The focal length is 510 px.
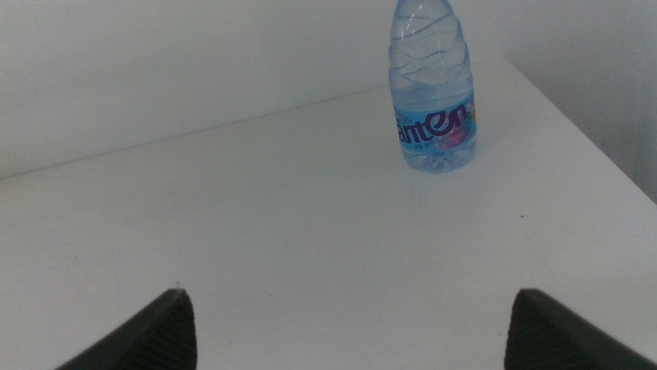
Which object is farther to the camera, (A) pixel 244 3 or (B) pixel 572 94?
(B) pixel 572 94

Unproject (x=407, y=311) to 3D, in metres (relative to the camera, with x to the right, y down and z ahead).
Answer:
(0.049, 0.078, 0.319)

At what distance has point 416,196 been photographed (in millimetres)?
420

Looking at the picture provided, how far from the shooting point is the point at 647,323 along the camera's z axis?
27.6 cm

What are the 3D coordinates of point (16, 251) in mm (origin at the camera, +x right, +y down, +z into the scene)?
(-294, 63, 480)

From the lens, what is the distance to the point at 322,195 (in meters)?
0.45

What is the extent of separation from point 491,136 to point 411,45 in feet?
0.44

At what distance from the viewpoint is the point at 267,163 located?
0.53 m

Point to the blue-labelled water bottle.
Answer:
[434, 82]

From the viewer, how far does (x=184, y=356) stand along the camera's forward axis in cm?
10.9

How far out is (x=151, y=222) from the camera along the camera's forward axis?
0.47 metres

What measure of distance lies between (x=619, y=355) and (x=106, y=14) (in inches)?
22.97

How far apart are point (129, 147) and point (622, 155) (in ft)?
2.06

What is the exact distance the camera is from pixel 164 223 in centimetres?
46.8

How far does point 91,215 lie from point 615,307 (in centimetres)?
45.4

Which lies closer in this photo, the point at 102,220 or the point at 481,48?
the point at 102,220

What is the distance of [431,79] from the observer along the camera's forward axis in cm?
39.8

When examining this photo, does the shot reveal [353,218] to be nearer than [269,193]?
Yes
